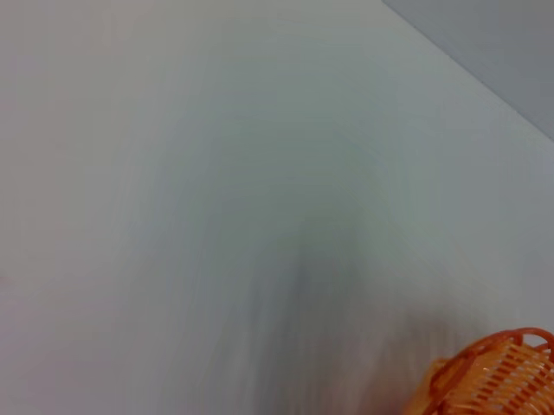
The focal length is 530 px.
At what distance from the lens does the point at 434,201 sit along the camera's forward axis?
1.089 ft

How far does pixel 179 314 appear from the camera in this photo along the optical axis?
0.715 ft

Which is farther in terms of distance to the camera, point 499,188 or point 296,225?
point 499,188

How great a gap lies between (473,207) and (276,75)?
166 mm

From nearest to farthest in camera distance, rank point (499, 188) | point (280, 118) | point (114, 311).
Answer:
point (114, 311) < point (280, 118) < point (499, 188)

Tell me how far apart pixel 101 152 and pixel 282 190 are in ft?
0.293

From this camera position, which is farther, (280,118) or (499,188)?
(499,188)

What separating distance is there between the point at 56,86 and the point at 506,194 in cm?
31.2

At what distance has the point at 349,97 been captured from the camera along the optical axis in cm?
31.4

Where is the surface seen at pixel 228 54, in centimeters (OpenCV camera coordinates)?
(-2.2, -7.9, 27.0)

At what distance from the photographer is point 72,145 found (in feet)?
0.697

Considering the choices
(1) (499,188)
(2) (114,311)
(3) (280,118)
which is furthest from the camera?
(1) (499,188)

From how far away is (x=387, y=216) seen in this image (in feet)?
0.985

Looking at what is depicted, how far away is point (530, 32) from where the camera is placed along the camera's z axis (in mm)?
331

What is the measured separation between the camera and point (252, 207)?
9.92 inches

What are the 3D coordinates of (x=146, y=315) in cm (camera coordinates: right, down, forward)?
(-4.9, 4.2, 21.1)

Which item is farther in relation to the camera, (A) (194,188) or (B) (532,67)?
(B) (532,67)

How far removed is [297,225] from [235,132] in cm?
5.5

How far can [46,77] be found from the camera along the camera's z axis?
0.701 ft

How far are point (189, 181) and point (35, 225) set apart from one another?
67 mm

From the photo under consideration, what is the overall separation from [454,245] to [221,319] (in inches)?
6.86

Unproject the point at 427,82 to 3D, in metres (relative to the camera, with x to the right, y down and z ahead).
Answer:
(0.105, -0.086, 0.359)

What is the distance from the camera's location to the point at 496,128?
40.0 centimetres
